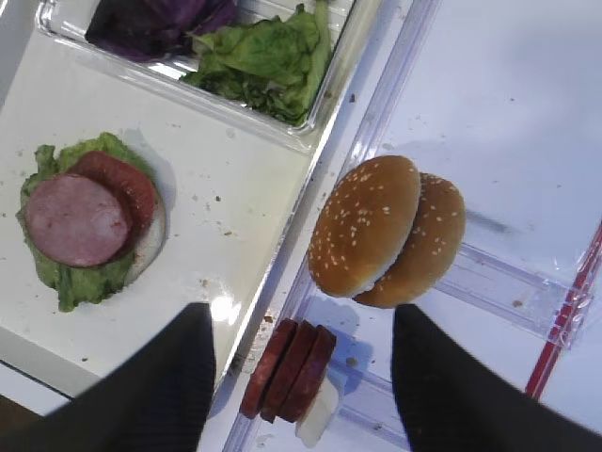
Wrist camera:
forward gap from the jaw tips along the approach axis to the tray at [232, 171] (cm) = 22.0
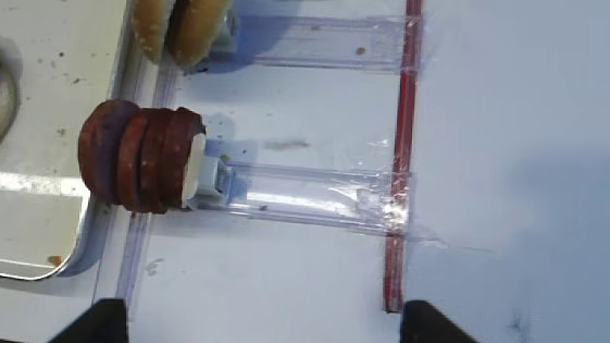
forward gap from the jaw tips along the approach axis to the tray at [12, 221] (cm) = 23.7
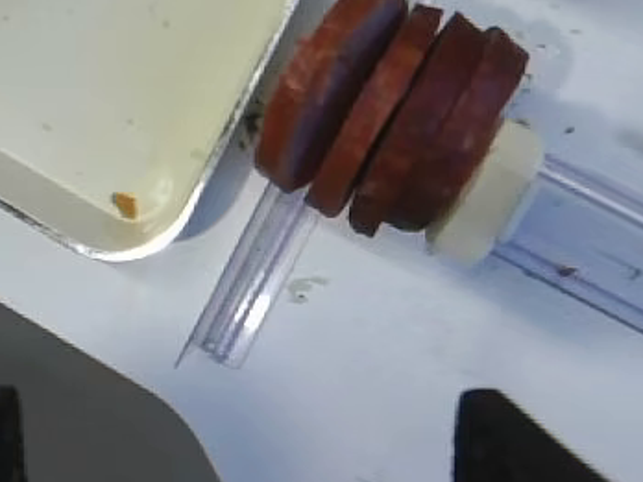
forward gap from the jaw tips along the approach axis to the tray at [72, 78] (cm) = 20.8
